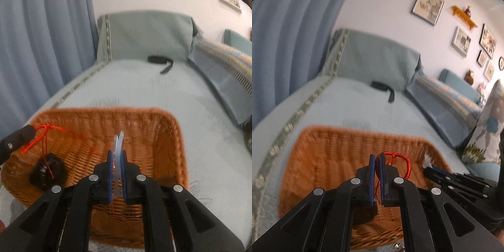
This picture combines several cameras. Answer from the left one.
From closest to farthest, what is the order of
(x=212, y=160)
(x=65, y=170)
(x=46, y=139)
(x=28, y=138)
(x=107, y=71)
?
(x=28, y=138) < (x=65, y=170) < (x=212, y=160) < (x=46, y=139) < (x=107, y=71)

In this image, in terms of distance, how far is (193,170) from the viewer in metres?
0.175

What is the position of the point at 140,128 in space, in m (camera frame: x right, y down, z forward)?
(0.024, 0.004, 0.204)

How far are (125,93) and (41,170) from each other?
0.327m

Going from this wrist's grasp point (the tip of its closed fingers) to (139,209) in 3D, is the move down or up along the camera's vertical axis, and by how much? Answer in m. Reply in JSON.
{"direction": "down", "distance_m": 0.074}

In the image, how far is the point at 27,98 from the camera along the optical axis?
42.3cm

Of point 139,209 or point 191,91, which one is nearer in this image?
point 139,209

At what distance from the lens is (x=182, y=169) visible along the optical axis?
0.377ft

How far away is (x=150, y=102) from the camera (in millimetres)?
331

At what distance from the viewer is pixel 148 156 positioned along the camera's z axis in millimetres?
192

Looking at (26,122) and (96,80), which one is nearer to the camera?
(26,122)

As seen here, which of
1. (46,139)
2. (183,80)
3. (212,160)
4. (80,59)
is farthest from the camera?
(80,59)

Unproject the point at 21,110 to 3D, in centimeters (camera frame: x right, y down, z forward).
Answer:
(-45.4, -6.6, 36.8)

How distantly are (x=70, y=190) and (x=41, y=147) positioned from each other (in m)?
0.209

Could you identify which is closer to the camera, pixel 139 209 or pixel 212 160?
pixel 139 209

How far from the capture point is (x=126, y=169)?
92mm

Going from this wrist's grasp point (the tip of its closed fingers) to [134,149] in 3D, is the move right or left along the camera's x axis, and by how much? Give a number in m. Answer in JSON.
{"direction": "right", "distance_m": 0.023}

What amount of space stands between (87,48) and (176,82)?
75.5 centimetres

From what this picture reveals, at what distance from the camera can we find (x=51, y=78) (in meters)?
0.526

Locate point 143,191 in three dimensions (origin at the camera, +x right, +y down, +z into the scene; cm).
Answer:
(1.2, 4.4, 7.2)

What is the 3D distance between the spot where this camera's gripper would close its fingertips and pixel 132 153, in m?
0.073

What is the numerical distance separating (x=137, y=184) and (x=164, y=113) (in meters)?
0.134

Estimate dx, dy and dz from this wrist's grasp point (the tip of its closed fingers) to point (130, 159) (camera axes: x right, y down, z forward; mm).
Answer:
(16, 19, 61)

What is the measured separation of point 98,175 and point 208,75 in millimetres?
649

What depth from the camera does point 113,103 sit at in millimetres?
338

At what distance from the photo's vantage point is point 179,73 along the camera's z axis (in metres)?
0.534

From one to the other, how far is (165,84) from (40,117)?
0.424 metres
